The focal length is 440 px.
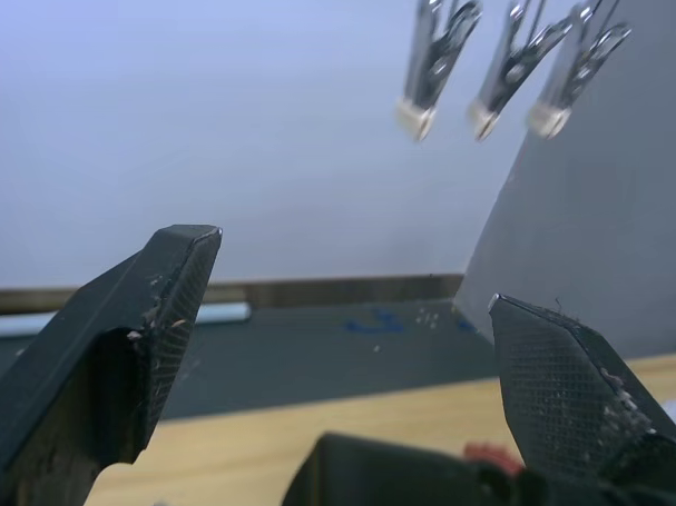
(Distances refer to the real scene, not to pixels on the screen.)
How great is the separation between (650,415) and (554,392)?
0.057 ft

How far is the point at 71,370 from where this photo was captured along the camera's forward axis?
2.28 inches

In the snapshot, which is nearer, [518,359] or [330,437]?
[330,437]

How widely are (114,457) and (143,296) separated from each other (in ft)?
0.088

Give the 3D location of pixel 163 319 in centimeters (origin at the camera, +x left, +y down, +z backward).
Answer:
(2.5, 1.0, -6.3)

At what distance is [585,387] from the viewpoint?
0.237ft

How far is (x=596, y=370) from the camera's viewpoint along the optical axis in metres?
0.071

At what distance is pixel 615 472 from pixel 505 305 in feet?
0.130

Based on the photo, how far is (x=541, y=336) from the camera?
0.279 feet

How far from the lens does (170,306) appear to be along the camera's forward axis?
6.6 centimetres

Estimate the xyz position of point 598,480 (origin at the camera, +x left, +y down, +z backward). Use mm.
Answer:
(-40, 35, -67)

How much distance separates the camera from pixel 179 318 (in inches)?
2.83

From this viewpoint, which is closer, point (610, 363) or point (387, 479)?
point (387, 479)

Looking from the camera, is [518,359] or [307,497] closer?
[307,497]

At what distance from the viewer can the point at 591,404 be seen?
2.77 inches

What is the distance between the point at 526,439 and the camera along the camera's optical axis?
0.084m

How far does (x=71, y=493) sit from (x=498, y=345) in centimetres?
8.5

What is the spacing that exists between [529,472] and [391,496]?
0.064 feet

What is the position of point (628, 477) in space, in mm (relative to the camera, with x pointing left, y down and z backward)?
(-42, 33, -64)

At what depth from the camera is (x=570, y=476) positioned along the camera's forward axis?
72mm
